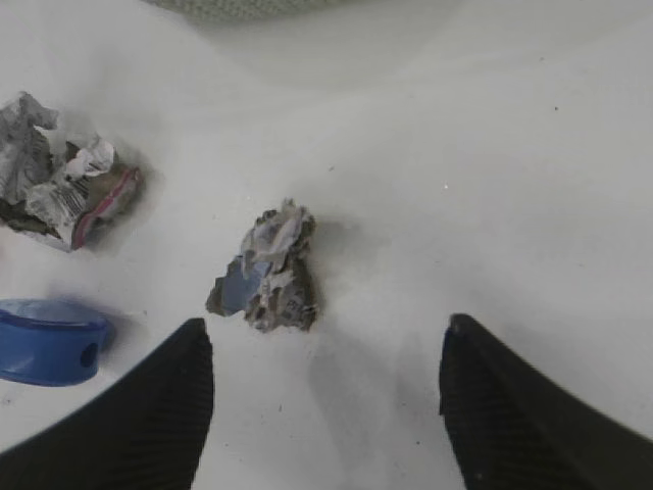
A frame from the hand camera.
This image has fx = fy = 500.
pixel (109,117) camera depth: 18.5cm
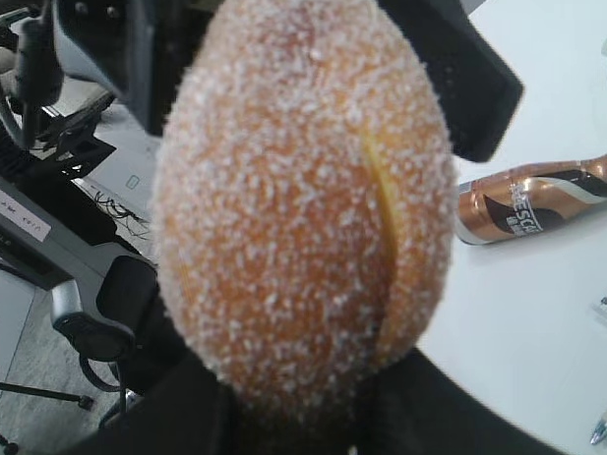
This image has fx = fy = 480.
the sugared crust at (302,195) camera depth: 7.0cm
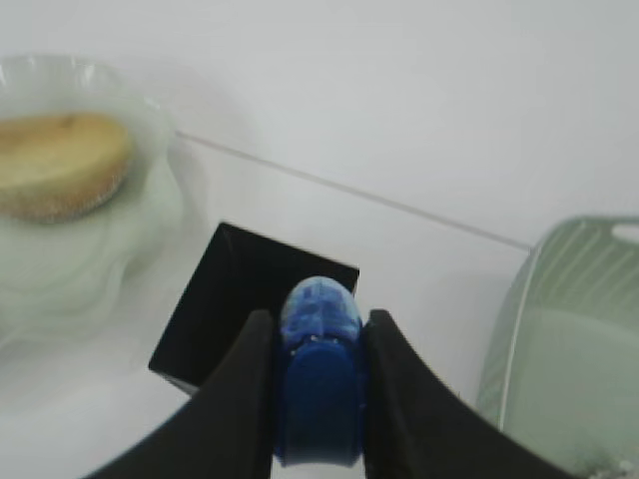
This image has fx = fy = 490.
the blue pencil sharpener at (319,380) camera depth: 9.5cm
